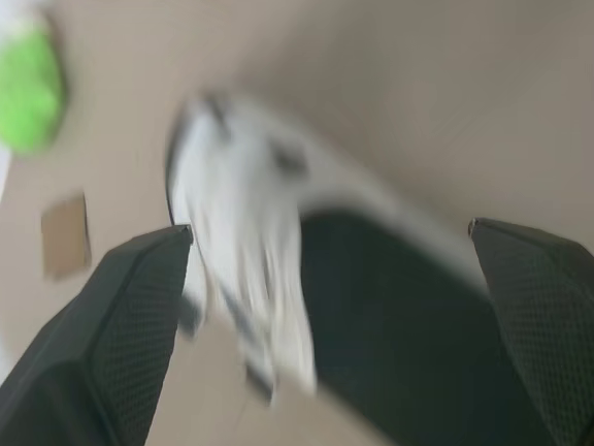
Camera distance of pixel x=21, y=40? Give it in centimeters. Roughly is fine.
About 36 centimeters
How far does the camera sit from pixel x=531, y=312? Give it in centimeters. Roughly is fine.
About 8 centimeters
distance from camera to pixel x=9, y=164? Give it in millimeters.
About 407 millimeters
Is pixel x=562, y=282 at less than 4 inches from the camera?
Yes
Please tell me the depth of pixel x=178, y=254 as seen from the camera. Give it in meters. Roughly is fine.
About 0.09 meters
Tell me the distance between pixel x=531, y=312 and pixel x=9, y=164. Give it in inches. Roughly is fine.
About 19 inches
